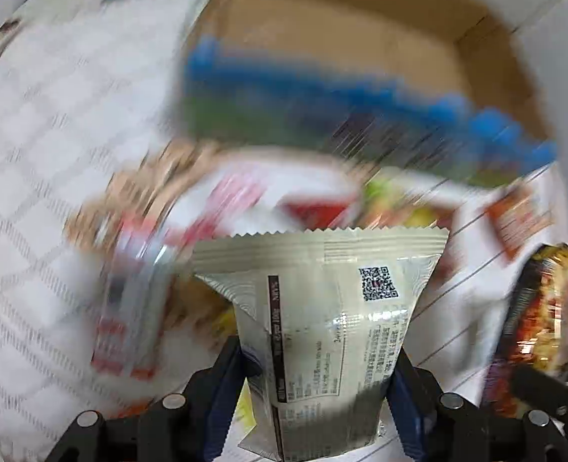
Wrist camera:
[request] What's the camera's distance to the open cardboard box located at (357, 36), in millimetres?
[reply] 273 millimetres
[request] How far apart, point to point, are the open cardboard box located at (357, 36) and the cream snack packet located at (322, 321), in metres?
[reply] 0.307 metres
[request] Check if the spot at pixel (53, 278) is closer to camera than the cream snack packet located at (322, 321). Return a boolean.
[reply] False
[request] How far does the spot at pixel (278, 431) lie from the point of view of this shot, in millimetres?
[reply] 97 millimetres
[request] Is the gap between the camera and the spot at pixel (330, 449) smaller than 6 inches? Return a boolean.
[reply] True
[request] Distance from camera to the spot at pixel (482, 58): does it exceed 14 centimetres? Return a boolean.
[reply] True
